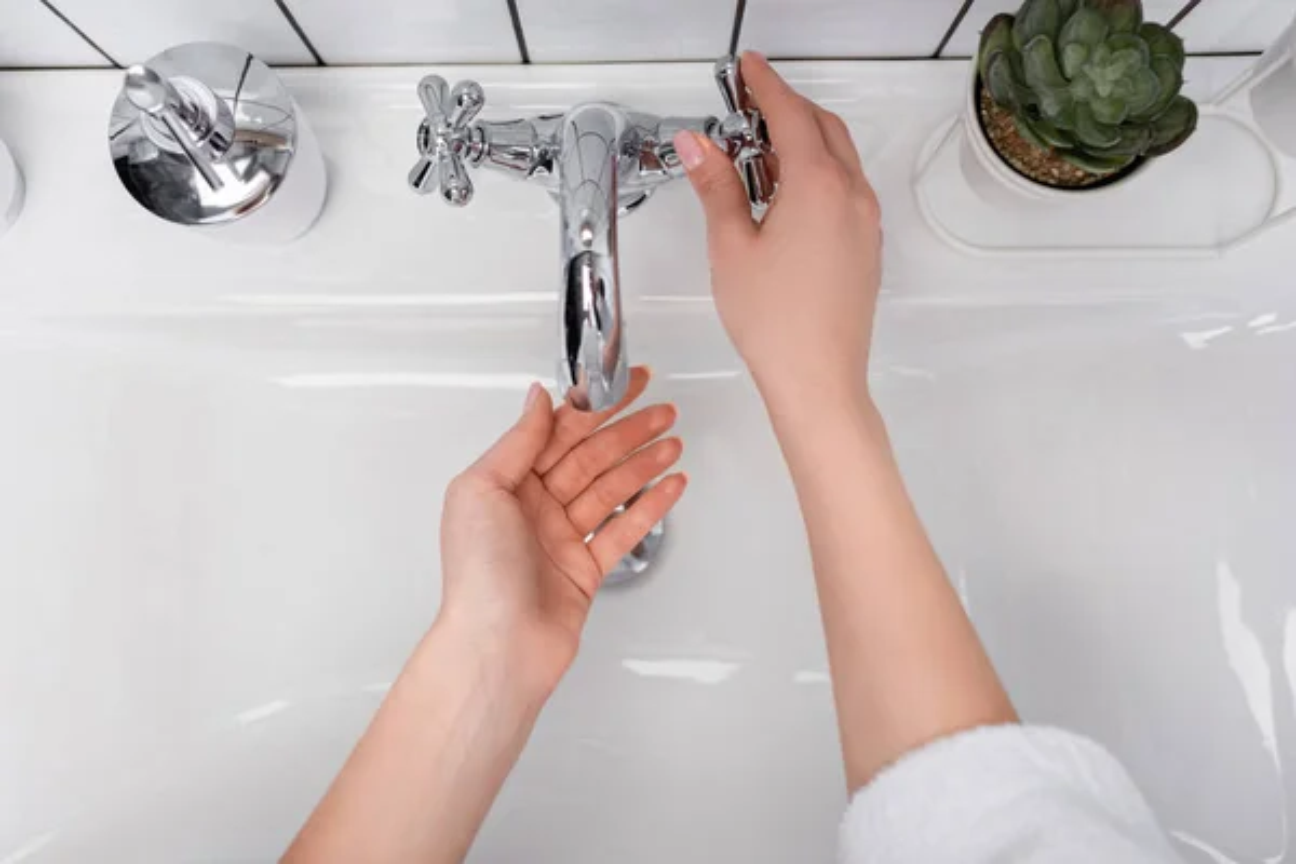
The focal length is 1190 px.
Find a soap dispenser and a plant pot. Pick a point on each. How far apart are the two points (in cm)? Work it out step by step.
Soap dispenser: at (217, 145), depth ≈ 54.2 cm
Plant pot: at (1005, 173), depth ≈ 57.1 cm
Offset in the image plane ≈ 36.8 cm
Depth offset = 57.1 - 54.2 = 2.9 cm
Straight-line distance = √(offset in the image plane² + depth offset²) = √(36.8² + 2.9²) = 36.9 cm
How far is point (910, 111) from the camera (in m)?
0.634
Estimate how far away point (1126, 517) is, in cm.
65.0
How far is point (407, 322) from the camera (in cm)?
64.2
